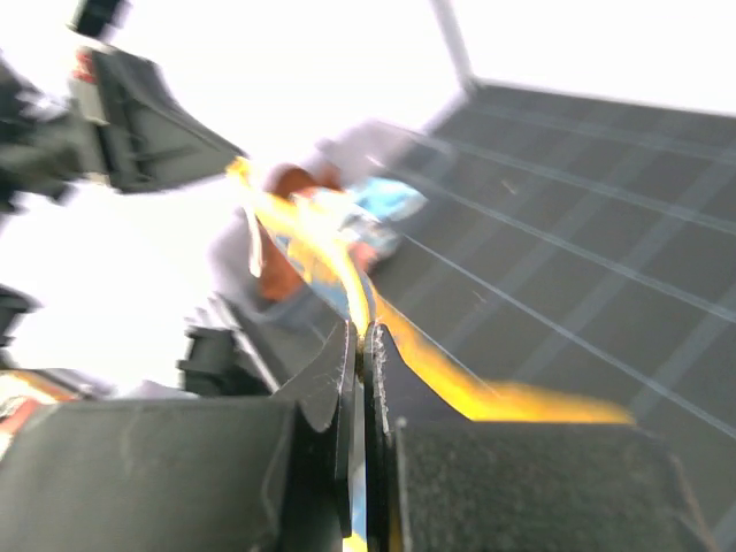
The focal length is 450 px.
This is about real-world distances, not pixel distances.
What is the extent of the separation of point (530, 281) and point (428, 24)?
0.630m

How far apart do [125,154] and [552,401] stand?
461mm

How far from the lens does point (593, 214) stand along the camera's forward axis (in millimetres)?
608

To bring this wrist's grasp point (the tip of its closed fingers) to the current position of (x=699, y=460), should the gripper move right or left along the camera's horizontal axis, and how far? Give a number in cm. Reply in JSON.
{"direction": "right", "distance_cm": 2.6}

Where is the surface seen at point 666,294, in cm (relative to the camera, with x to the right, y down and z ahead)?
(32.9, 2.2, 49.4)

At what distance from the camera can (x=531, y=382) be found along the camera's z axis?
0.504m

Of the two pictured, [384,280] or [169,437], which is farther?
[384,280]

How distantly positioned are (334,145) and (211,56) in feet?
0.896

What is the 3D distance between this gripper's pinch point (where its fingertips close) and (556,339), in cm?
43.6

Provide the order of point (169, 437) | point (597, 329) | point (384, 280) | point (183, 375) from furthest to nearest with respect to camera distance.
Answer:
point (384, 280) > point (183, 375) > point (597, 329) > point (169, 437)

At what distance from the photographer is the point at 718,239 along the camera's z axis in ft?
1.659

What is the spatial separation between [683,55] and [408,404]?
781 mm

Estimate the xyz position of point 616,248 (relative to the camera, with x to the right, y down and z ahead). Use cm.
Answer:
(30.9, -3.3, 55.9)

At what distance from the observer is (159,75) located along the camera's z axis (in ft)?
1.175

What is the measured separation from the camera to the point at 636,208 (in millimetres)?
582

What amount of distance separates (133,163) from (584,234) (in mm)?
531

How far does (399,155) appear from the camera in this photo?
923 mm

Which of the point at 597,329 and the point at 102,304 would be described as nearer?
the point at 597,329

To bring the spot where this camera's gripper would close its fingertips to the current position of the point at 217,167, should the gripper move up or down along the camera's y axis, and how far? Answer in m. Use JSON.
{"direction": "up", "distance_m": 0.096}

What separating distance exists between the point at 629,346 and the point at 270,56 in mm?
724

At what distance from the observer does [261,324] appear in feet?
2.608

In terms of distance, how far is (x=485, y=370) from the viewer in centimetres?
53.9

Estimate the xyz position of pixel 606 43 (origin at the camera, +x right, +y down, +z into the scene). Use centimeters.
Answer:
(37.7, -37.0, 70.9)

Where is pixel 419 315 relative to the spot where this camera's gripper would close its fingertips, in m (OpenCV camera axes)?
(0.073, 0.039, 0.491)

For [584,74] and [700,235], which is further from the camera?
[584,74]

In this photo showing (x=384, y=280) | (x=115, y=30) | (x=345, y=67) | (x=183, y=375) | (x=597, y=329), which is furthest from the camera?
(x=345, y=67)

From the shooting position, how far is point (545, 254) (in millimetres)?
603
